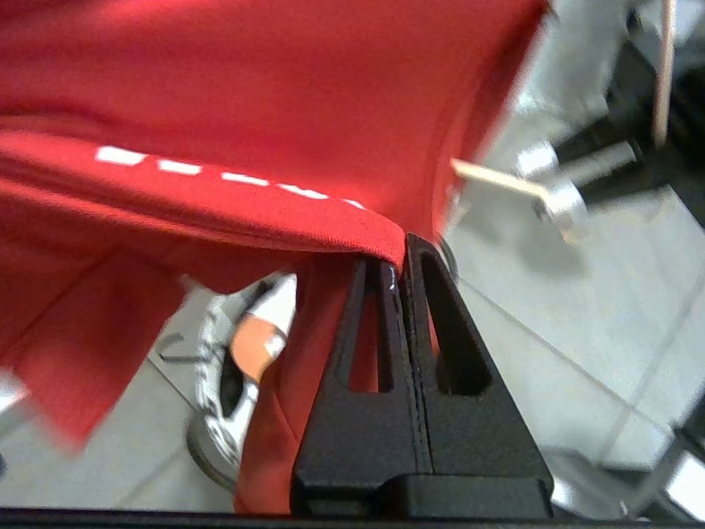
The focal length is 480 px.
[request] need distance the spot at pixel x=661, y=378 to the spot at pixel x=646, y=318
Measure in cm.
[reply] Roughly 14.4 cm.
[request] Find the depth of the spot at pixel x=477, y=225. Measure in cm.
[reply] Roughly 122.1 cm.
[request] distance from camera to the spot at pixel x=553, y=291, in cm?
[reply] Roughly 112.6 cm.
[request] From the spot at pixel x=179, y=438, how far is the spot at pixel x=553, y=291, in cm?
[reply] Roughly 87.3 cm.
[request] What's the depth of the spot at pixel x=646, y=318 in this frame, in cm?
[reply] Roughly 109.6 cm.
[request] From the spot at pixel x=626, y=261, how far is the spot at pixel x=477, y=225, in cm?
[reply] Roughly 37.4 cm.
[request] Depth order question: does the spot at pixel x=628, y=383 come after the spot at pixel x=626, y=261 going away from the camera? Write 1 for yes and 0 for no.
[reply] 0
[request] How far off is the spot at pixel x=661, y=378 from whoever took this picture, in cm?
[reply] Roughly 101.8 cm.
